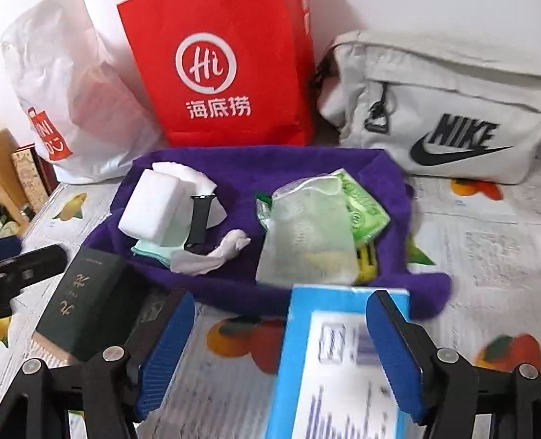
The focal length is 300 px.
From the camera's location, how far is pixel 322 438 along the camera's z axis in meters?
0.145

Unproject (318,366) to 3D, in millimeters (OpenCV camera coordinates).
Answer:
(31, 95, 178)

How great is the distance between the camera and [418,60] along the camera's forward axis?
0.925ft

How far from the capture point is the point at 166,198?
32.3 cm

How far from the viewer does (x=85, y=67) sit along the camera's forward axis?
0.329 metres

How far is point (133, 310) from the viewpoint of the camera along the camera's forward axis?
0.909 ft

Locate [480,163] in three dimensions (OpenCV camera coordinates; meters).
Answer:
(0.268, -0.071, 0.314)

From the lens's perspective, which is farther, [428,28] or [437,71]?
[428,28]

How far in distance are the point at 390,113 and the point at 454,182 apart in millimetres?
132

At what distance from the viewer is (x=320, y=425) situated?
151 millimetres

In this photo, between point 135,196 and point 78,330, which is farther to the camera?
point 135,196

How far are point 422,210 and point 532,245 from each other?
0.508 feet

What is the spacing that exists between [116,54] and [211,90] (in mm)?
276

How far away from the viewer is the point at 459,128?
0.971ft

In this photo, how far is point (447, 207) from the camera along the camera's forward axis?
1.063ft

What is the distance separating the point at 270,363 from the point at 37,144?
1.726ft

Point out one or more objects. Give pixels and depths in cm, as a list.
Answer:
- crumpled white tissue (211, 258): 29.1 cm
- blue packet (338, 397): 16.1 cm
- red paper bag (226, 59): 32.7 cm
- dark green booklet (84, 309): 22.8 cm
- purple towel (250, 171): 40.4 cm
- grey Nike pouch (446, 108): 29.0 cm

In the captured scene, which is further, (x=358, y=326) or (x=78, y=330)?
(x=78, y=330)
